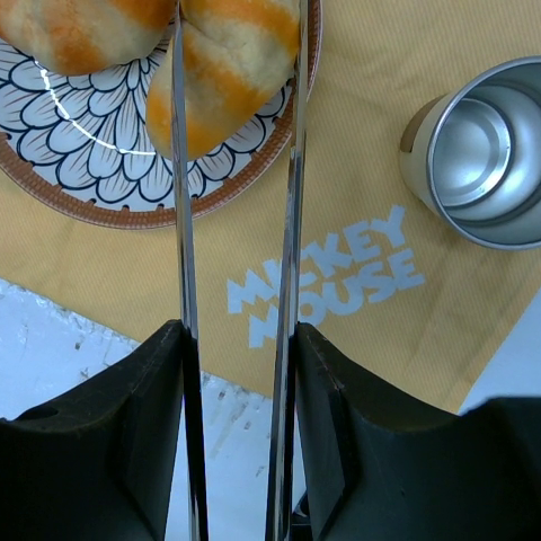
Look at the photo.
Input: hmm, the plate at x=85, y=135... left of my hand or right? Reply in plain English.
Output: To grasp the plate at x=85, y=135, the jaws have to slide left.
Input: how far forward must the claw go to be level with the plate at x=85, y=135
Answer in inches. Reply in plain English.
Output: Along the tool axis, the plate at x=85, y=135 sits beyond the tool tip by 6.1 inches.
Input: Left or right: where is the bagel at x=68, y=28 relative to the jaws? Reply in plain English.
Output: Aligning the TCP with the bagel at x=68, y=28 requires a shift to the left.
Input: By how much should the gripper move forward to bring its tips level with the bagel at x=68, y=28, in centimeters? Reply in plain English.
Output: Projected onto the approach axis, the distance from the fingertips to the bagel at x=68, y=28 comes to 14.6 centimeters.
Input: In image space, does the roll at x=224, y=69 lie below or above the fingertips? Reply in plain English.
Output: In the picture, the roll at x=224, y=69 is above the fingertips.
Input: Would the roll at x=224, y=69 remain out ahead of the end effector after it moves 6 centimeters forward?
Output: yes
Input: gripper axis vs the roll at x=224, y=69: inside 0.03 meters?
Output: no
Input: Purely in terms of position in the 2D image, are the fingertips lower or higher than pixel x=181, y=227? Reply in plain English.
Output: The fingertips are lower in the 2D image.
